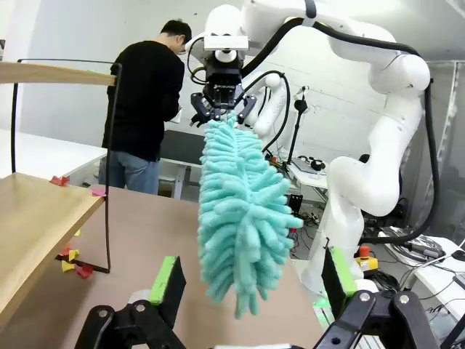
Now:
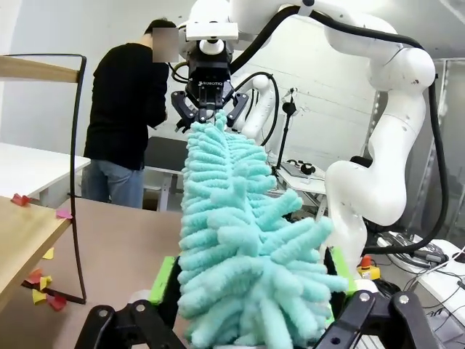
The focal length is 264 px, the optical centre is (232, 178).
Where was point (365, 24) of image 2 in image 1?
[365, 33]
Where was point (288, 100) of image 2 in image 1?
[300, 98]
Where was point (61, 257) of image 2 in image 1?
[87, 234]
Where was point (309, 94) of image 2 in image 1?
[322, 92]
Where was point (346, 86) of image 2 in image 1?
[358, 85]
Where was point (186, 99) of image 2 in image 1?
[203, 99]
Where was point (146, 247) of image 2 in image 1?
[163, 228]
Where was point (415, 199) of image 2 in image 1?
[423, 199]
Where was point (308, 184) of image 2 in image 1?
[317, 179]
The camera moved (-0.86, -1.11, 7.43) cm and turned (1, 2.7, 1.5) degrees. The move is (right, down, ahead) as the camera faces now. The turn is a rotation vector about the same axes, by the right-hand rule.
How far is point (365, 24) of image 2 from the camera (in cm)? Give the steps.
Match in image 1: (365, 33)
Lens distortion: too large to triangulate
Depth ~ 45.1 cm
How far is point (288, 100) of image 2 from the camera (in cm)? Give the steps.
Match in image 1: (300, 98)
Lens distortion: small
With the camera's turn undone = (300, 98) rotated by (-1, -2.7, -1.5) degrees = (285, 102)
Shift in x = 285 - 288 = -3 px, too small to triangulate
Depth ~ 208.3 cm
